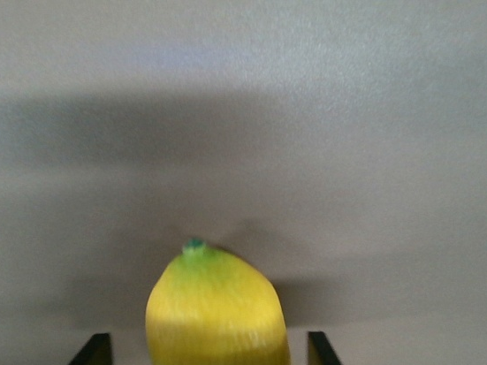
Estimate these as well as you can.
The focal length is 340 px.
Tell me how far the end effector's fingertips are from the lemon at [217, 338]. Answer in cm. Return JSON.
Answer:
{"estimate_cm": 4}
